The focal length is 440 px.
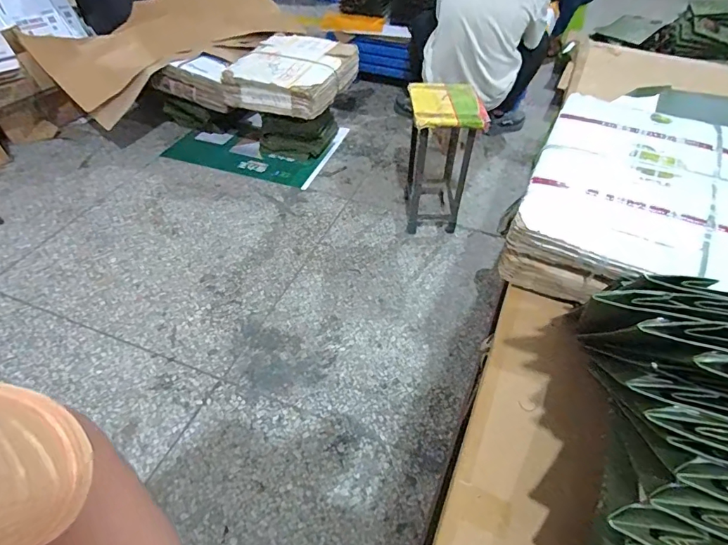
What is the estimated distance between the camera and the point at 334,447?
3.985ft

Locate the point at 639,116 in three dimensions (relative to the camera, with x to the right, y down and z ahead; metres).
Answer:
(0.496, -0.282, 0.787)

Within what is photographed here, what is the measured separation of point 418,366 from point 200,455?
0.682m

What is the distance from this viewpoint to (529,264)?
0.629 metres

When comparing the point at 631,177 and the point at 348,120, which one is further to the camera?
the point at 348,120

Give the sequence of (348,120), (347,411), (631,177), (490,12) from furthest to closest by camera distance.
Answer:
(348,120) → (490,12) → (347,411) → (631,177)

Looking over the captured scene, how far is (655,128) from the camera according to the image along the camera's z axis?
75.0 centimetres

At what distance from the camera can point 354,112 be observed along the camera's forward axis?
2.540 meters

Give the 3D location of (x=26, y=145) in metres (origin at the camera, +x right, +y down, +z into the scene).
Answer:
(-1.615, -0.607, 2.090)

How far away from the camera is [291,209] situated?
6.263ft

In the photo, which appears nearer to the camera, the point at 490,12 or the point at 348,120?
the point at 490,12

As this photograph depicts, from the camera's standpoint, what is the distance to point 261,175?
2.106 meters

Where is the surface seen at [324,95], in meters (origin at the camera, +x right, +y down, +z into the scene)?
(-0.169, -0.760, 1.871)

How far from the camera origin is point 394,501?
3.678 feet

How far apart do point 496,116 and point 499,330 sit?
2.071m

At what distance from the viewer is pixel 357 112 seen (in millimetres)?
2536

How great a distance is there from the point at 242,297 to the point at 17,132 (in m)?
1.535

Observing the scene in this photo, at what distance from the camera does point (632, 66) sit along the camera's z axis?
1.278 m

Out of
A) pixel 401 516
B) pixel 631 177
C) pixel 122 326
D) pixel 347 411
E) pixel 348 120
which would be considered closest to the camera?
pixel 631 177

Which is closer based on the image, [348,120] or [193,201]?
[193,201]

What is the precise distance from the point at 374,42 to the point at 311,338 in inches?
73.94

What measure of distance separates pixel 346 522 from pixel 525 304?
2.556 feet

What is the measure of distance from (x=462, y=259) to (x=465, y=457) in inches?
50.25
